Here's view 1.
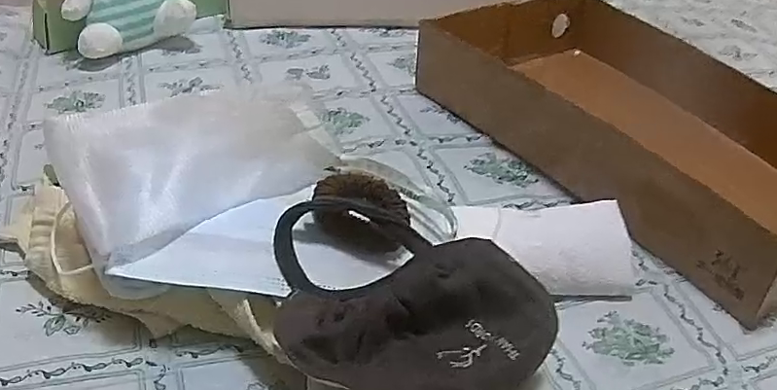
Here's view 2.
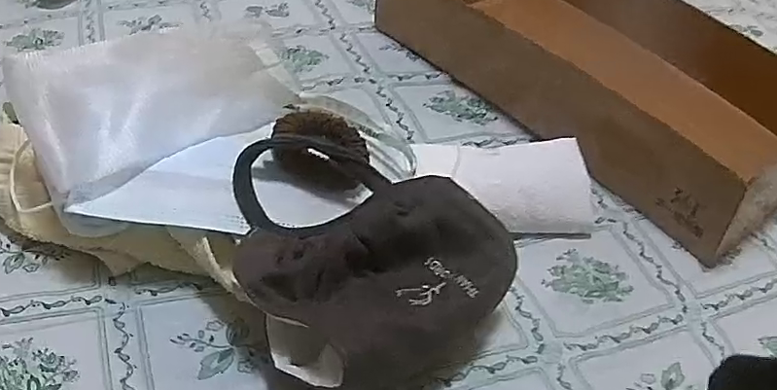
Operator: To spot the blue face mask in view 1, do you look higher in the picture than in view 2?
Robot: no
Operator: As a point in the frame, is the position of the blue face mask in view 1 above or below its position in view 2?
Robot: below
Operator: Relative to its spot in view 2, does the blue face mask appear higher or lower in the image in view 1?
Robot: lower
